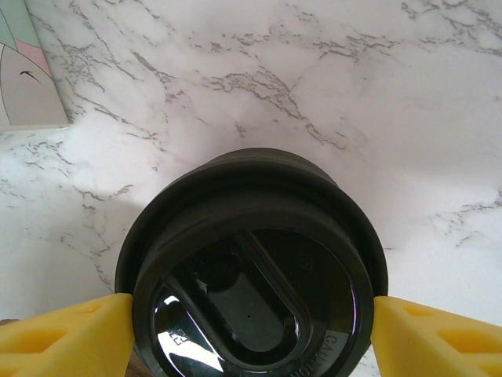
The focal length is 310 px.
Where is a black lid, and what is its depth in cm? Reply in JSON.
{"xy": [252, 267], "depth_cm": 8.4}
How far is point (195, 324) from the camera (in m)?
0.087
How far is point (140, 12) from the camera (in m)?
0.131
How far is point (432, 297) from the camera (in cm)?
14.6
